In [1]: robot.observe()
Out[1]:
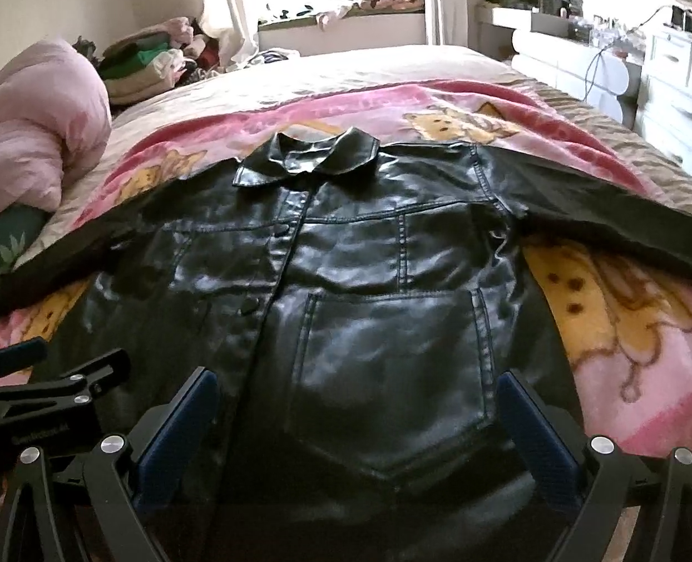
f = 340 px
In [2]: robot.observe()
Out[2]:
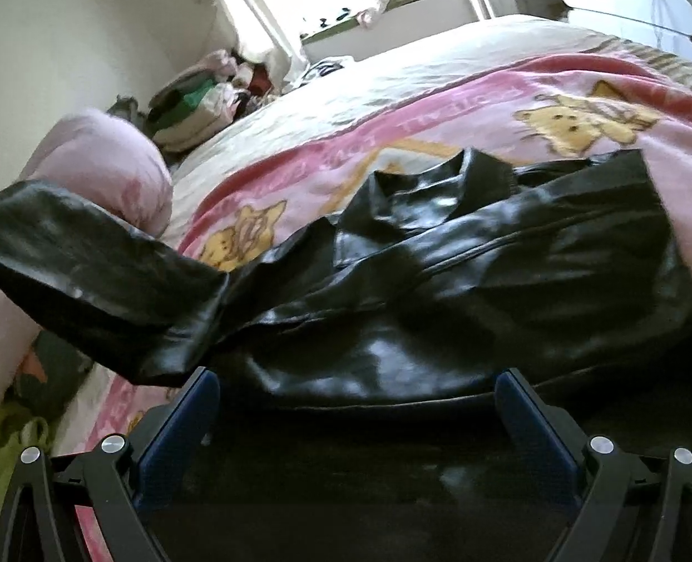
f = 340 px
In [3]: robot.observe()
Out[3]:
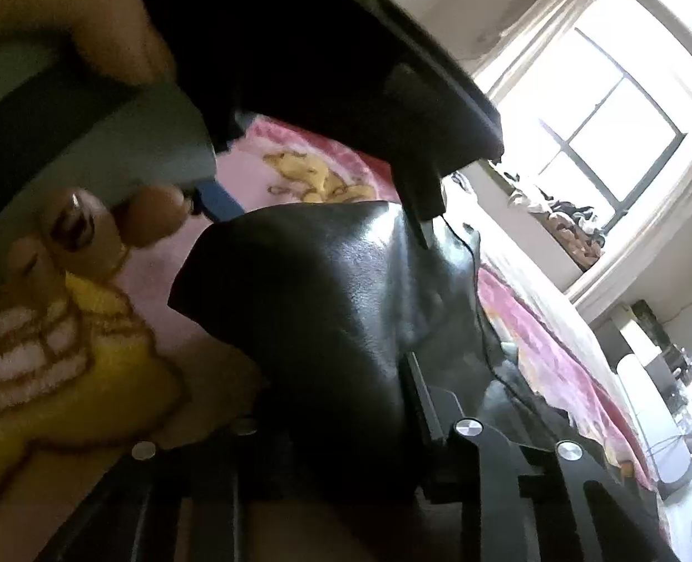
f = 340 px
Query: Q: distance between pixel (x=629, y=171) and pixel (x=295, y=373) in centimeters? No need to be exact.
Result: 371
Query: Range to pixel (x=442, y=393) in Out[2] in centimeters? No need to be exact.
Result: 19
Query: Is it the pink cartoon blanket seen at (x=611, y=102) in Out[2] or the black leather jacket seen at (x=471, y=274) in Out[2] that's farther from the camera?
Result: pink cartoon blanket
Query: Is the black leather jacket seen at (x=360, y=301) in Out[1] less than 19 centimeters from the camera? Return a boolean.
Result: False
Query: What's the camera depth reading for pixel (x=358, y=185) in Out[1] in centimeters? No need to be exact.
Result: 39
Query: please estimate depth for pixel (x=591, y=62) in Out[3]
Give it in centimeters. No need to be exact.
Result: 213
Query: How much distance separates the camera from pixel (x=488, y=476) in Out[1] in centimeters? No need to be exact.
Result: 14
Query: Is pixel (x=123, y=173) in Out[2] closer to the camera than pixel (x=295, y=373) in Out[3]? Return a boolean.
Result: False
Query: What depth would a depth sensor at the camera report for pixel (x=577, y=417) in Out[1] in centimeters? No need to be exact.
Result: 15
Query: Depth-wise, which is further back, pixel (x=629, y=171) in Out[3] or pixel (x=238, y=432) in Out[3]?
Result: pixel (x=629, y=171) in Out[3]
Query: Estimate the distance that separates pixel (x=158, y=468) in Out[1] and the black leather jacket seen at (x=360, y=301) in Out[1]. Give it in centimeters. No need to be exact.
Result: 21
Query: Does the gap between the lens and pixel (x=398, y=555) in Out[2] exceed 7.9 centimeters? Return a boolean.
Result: True
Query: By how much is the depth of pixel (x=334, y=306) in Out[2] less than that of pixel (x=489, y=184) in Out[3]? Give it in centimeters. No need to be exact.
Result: 222
